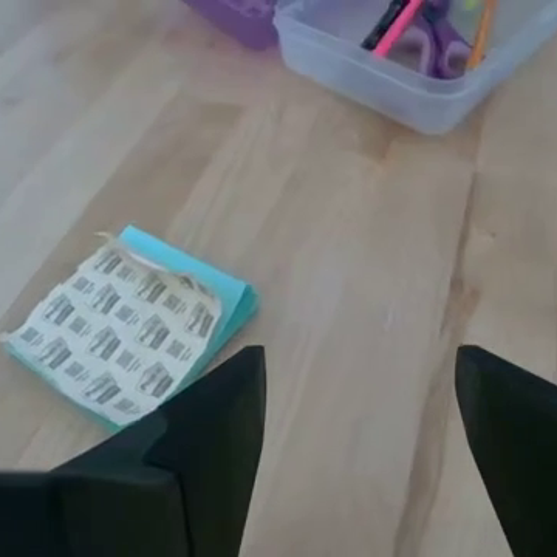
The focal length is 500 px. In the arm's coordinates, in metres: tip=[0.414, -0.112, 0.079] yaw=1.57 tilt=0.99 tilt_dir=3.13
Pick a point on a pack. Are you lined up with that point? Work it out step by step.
Pack: pixel (130, 324)
Where the gripper would land, going straight down: (344, 481)
Gap right in the picture ≈ -0.087 m
Gap up in the picture ≈ 0.060 m
Picture right, in the arm's axes = (cos(yaw), sin(yaw)) = (cos(1.57), sin(1.57)) = (0.001, 1.000)
Picture up, in the arm's axes = (-sin(yaw), cos(yaw)) = (-1.000, 0.001)
Move = gap right * picture right + gap up * picture up = -0.087 * (0.001, 1.000) + 0.060 * (-1.000, 0.001) = (-0.060, -0.087) m
New position = tip + move = (0.414, -0.112) + (-0.060, -0.087) = (0.354, -0.199) m
Length of the move = sqrt((-0.060)^2 + (-0.087)^2) = 0.106 m
Lined up (within 0.02 m)? 0.106 >= 0.02, so no
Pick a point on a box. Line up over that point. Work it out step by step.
Box: pixel (423, 56)
Where the gripper would land, going straight down: (344, 481)
Gap right in the picture ≈ 0.055 m
Gap up in the picture ≈ 0.244 m
Picture right, in the arm's axes = (cos(yaw), sin(yaw)) = (cos(1.57), sin(1.57)) = (0.001, 1.000)
Picture up, in the arm's axes = (-sin(yaw), cos(yaw)) = (-1.000, 0.001)
Move = gap right * picture right + gap up * picture up = 0.055 * (0.001, 1.000) + 0.244 * (-1.000, 0.001) = (-0.244, 0.055) m
New position = tip + move = (0.414, -0.112) + (-0.244, 0.055) = (0.170, -0.057) m
Length of the move = sqrt((-0.244)^2 + 0.055^2) = 0.250 m
Lined up before the move (within 0.02 m)? 0.250 >= 0.02, so no
